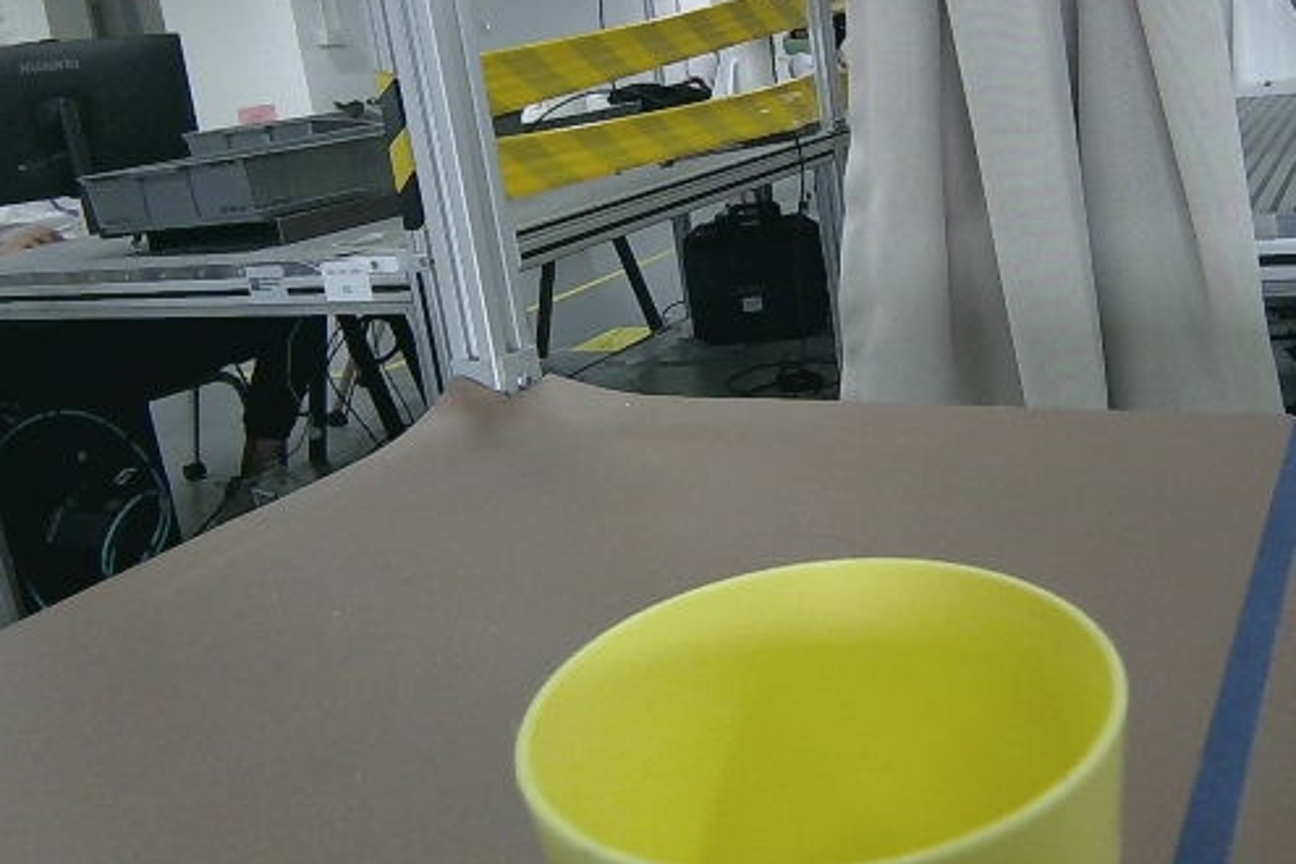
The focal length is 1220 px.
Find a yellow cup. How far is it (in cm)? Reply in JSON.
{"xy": [841, 731], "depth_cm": 19.3}
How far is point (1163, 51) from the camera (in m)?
0.953
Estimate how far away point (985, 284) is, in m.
1.067
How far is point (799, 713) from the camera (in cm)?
19.3
